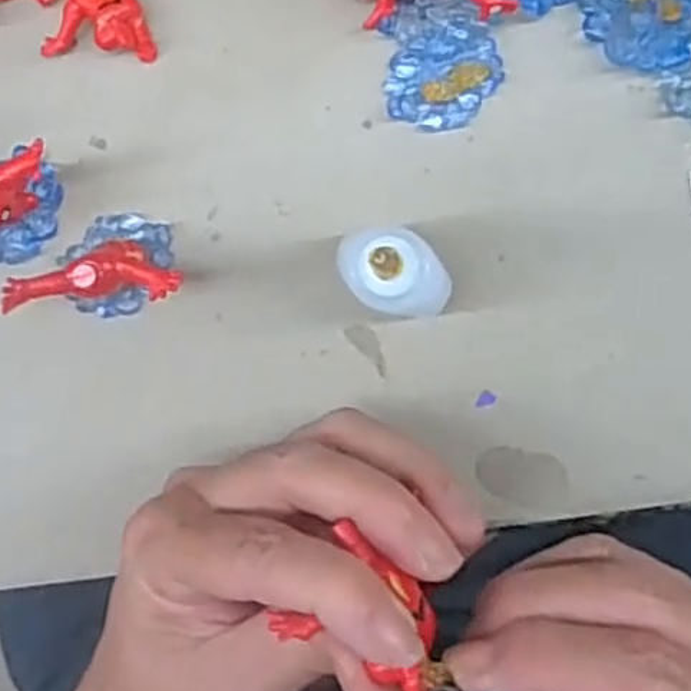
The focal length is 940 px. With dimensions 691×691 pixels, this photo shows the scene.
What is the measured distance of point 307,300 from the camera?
1.001 feet

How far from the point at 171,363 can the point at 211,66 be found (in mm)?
100

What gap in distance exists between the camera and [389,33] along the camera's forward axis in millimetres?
291

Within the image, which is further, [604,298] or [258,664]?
[604,298]

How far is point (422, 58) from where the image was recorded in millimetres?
290

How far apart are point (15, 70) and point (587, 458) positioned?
0.23m

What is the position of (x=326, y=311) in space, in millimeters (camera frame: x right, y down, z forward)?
(-7, -12, 305)

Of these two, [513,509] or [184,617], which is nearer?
[184,617]

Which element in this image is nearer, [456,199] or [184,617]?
[184,617]

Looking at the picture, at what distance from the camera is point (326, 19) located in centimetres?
29.7

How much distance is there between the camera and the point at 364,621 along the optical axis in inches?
8.33

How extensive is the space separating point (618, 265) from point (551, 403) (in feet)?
0.16

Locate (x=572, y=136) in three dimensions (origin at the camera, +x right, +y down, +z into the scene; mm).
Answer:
(72, -67, 297)

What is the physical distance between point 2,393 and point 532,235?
18.3 centimetres

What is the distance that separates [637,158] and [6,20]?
0.21 metres

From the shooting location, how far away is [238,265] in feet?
1.01

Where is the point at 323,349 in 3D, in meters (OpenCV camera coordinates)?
(-0.008, 0.000, 0.305)

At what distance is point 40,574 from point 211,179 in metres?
0.14

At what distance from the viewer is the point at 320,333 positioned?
305mm

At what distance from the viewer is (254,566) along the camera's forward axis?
0.22 m

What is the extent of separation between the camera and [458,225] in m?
0.30
